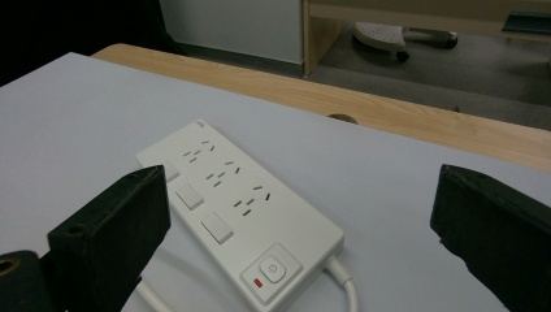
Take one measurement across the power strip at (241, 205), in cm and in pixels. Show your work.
Real size ≈ 8.5 cm
Edge pixels: (199, 240), (276, 178)
Size in the image = √((276 − 199)² + (240 − 178)²) = 99 px
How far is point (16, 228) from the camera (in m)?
0.275
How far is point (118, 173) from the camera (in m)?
0.315
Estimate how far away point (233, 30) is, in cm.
153.6
